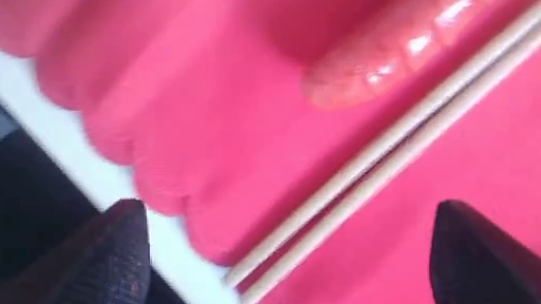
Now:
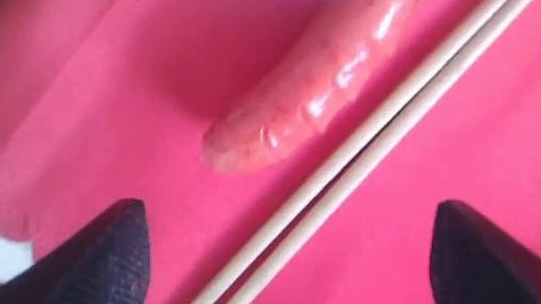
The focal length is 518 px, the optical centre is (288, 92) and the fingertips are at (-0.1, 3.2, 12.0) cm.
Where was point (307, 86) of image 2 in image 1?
[408, 27]
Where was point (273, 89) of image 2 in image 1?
[374, 29]
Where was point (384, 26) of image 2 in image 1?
out of view
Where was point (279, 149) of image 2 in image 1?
[376, 86]
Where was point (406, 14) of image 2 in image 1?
out of view
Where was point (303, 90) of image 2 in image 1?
[403, 30]
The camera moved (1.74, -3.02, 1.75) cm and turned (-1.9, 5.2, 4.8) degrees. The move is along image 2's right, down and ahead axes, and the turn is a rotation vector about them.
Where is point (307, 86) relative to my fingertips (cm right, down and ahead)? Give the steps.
Match in image 1: (408, 27)
Lens distortion: small
Without the rotation = (408, 27) rotated by (1.9, -5.2, -4.8) degrees = (353, 3)
Shift in y = 3 - 86 = -83 px
Pixels from centre = 3 - 92 = -89 px
Depth = (focal length * move down - pixels from centre * move ahead) / shift = (518 * (-3.02) - (-89) * 1.75) / (-83) = (-1564.36 - (-155.75)) / (-83) = -1408.61 / (-83) = 17.0 cm
Right of the camera = (x - centre x) * depth / focal length = (307 - 288) * 17.0 / 518 = 0.6 cm
Down from the camera = (y - centre y) * depth / focal length = (86 - 92) * 17.0 / 518 = -0.2 cm
From the fingertips = (right, down, depth) - fingertips = (0.6, -0.2, 17.0) - (-0.1, 3.2, 12.0) = (0.7, -3.4, 5.0) cm
Would closing now pinch that exact spot? no
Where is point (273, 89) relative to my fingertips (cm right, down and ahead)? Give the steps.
Match in image 1: (374, 29)
Lens distortion: small
Without the rotation = (374, 29) rotated by (1.9, -5.2, -4.8) degrees = (320, 7)
Shift in y = 7 - 89 = -82 px
Pixels from centre = 7 - 92 = -85 px
Depth = (focal length * move down - pixels from centre * move ahead) / shift = (518 * (-3.02) - (-85) * 1.75) / (-82) = (-1564.36 - (-148.75)) / (-82) = -1415.61 / (-82) = 17.3 cm
Right of the camera = (x - centre x) * depth / focal length = (273 - 288) * 17.3 / 518 = -0.5 cm
Down from the camera = (y - centre y) * depth / focal length = (89 - 92) * 17.3 / 518 = -0.1 cm
From the fingertips = (right, down, depth) - fingertips = (-0.5, -0.1, 17.3) - (-0.1, 3.2, 12.0) = (-0.4, -3.3, 5.3) cm
Would closing now pinch that exact spot? no
